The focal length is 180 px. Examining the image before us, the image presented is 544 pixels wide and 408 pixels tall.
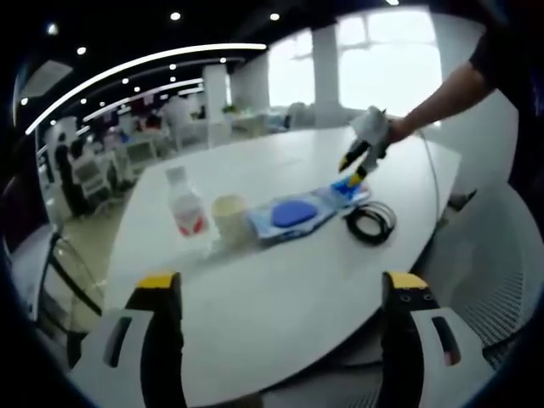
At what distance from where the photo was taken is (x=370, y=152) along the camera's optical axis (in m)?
0.362

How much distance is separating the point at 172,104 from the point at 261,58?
322.8 cm

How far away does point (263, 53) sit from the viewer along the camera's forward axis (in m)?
3.666

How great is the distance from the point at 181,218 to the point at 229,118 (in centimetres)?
339.9

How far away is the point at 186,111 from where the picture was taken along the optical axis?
2136 mm

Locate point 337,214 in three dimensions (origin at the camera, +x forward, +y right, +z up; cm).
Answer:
(40.8, 13.5, -3.5)

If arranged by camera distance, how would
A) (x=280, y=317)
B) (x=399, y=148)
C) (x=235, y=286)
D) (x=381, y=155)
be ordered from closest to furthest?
1. (x=280, y=317)
2. (x=235, y=286)
3. (x=381, y=155)
4. (x=399, y=148)

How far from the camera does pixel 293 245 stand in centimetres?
33.5

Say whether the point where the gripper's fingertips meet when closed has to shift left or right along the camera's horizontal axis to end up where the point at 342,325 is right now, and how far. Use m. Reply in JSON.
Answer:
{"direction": "right", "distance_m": 0.088}

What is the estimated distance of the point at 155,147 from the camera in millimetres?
1964

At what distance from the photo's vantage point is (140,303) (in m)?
0.061

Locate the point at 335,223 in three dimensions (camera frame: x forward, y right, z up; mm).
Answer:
(383, 124, -52)

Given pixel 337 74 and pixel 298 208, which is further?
pixel 337 74

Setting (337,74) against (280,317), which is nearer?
(280,317)

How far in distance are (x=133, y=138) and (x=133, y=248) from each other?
2334 mm

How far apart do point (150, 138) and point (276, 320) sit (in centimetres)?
255.2

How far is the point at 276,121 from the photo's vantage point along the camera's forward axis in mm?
2958

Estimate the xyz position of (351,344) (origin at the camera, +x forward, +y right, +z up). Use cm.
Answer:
(16.4, 9.4, -18.8)

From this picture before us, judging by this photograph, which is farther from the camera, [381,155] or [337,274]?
[381,155]

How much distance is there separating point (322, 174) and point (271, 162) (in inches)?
9.14

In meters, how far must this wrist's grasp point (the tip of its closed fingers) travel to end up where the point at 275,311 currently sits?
0.142

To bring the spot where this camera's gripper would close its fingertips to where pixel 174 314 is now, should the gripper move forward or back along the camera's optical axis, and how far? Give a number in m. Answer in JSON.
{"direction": "back", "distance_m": 0.058}

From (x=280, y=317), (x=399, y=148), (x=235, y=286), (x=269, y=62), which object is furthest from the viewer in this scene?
(x=269, y=62)

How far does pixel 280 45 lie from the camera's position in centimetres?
313.9

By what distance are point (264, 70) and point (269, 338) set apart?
5.214 m

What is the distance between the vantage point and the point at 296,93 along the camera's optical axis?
346.4cm

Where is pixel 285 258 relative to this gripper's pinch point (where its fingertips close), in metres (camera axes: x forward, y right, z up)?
(0.183, 0.013, -0.054)
